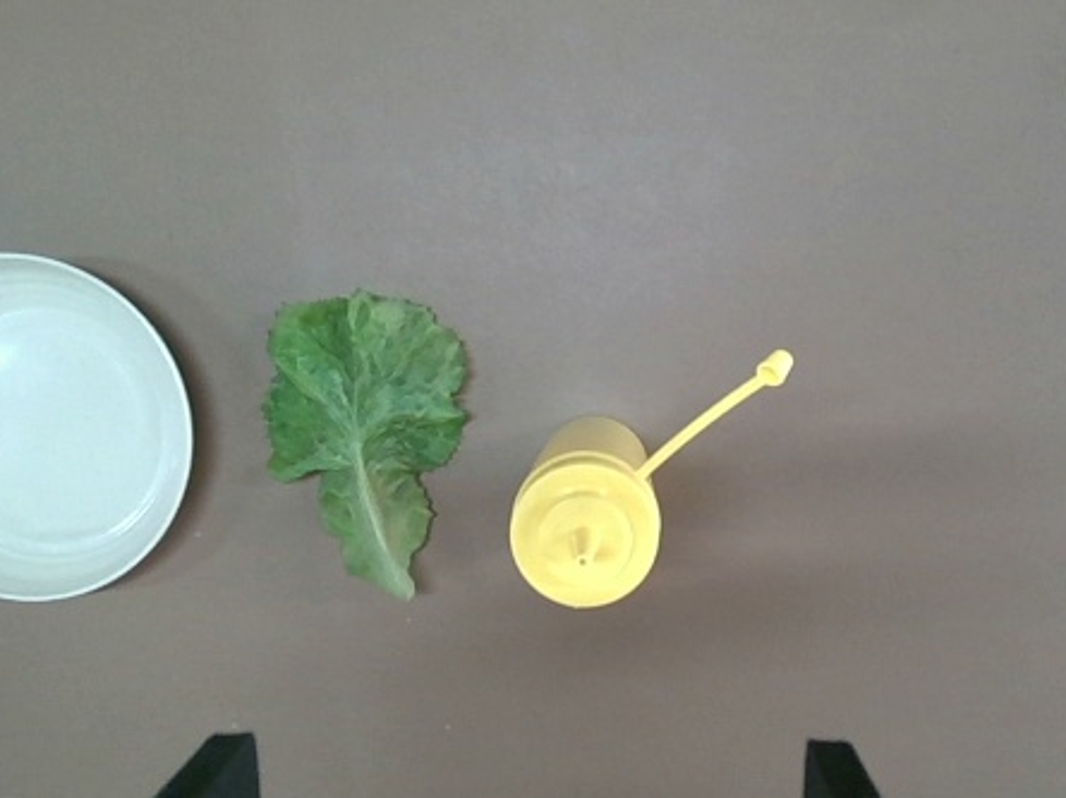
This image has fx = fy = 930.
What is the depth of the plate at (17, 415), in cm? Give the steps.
Real size ≈ 19.8 cm
Edge pixels: (17, 255), (17, 600)
Apparent size = 600 - 255 = 345 px
Depth = focal length * real size / apparent size = 930 * 19.8 / 345 = 53.4 cm
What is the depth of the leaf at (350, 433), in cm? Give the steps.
Real size ≈ 13.4 cm
Edge pixels: (324, 521), (391, 299)
Apparent size = sqrt((391 - 324)^2 + (521 - 299)^2) = 232 px
Depth = focal length * real size / apparent size = 930 * 13.4 / 232 = 53.7 cm
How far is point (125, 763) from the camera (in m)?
0.569
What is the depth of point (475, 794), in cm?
56.8
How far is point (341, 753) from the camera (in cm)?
56.6
